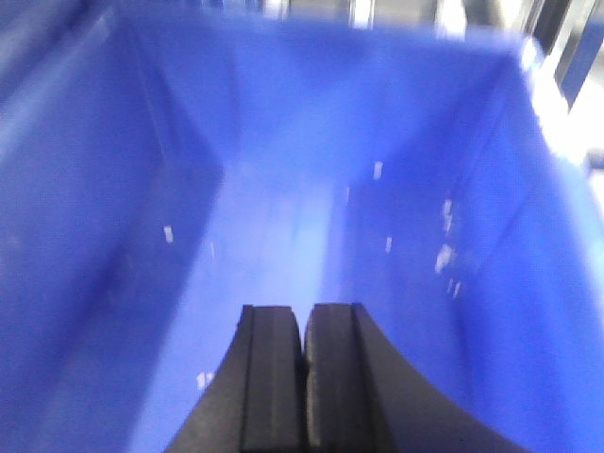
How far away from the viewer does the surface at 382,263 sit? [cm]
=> About 43.2 centimeters.
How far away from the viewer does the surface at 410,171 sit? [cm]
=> About 47.1 centimeters.
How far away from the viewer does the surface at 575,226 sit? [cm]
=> About 24.9 centimeters.
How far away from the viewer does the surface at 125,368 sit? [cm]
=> About 35.8 centimeters.
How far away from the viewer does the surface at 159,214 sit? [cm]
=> About 46.2 centimeters.
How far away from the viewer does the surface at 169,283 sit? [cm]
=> About 40.9 centimeters.
